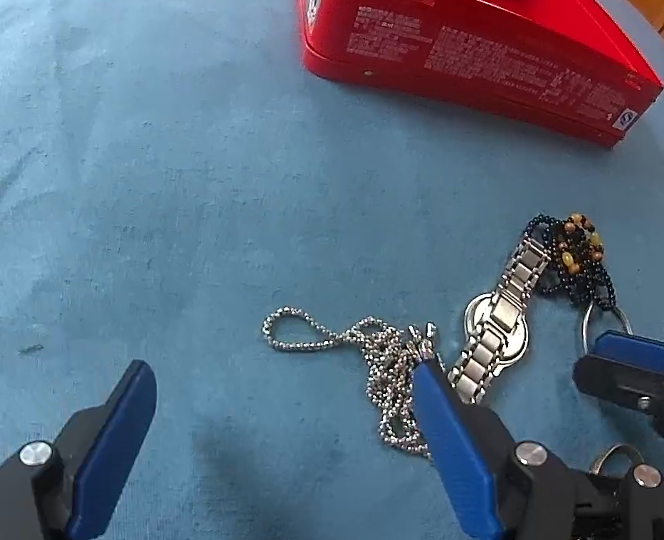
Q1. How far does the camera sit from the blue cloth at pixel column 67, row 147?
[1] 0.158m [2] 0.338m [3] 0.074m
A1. [1] 0.158m

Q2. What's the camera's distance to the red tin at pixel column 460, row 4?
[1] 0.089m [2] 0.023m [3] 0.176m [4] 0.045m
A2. [3] 0.176m

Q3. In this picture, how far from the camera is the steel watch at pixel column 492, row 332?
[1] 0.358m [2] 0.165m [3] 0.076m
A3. [2] 0.165m

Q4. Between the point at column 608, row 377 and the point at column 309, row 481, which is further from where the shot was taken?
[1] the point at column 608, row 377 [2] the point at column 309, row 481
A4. [1] the point at column 608, row 377

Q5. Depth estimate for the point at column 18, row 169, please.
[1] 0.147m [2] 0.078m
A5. [1] 0.147m

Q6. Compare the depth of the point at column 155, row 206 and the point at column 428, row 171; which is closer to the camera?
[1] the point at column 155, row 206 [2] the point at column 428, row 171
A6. [1] the point at column 155, row 206

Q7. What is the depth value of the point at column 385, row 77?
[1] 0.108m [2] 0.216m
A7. [2] 0.216m

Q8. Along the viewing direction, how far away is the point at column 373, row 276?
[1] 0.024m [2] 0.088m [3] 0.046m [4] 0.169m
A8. [4] 0.169m

